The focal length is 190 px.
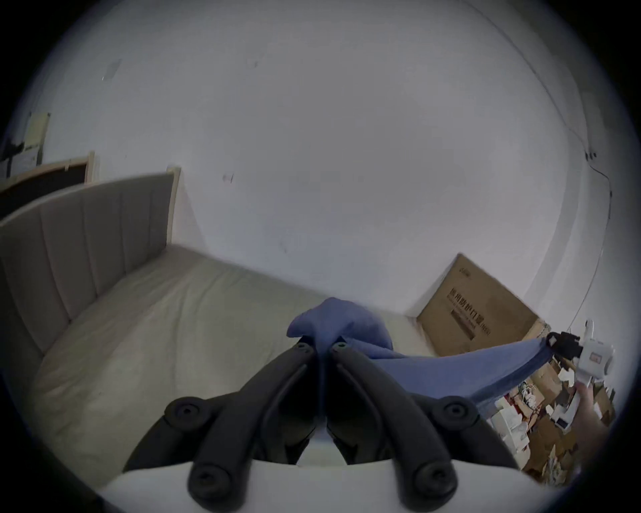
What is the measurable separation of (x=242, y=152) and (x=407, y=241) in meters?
0.860

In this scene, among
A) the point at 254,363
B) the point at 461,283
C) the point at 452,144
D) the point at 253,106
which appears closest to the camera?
the point at 254,363

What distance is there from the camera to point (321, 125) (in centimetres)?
64.5

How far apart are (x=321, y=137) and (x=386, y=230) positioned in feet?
1.641

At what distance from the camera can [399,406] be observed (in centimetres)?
4.7

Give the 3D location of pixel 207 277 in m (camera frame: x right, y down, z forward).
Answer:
(-0.465, 0.083, 0.687)

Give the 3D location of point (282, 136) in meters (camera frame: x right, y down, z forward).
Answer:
(-0.153, -0.486, 0.654)

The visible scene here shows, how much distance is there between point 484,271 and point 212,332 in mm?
1184

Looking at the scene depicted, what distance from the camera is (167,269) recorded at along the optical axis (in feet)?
2.007

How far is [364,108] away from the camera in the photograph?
0.616m

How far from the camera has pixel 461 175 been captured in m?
0.735

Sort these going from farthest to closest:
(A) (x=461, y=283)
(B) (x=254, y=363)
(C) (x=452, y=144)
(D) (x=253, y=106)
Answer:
(A) (x=461, y=283) → (C) (x=452, y=144) → (D) (x=253, y=106) → (B) (x=254, y=363)

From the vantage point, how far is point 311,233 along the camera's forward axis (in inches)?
32.80

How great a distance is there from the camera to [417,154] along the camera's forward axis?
2.298 ft

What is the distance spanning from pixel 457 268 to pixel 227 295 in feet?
3.855

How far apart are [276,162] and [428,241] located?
32.44 inches

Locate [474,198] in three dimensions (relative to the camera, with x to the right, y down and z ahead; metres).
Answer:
(0.841, -0.321, 0.785)

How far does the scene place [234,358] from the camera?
1.458ft

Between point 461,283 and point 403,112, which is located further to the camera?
point 461,283

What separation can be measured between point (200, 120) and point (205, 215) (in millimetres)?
446

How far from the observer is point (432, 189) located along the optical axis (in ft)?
2.529

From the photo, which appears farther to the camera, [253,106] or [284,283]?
[284,283]

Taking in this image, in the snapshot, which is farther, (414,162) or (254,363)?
(414,162)
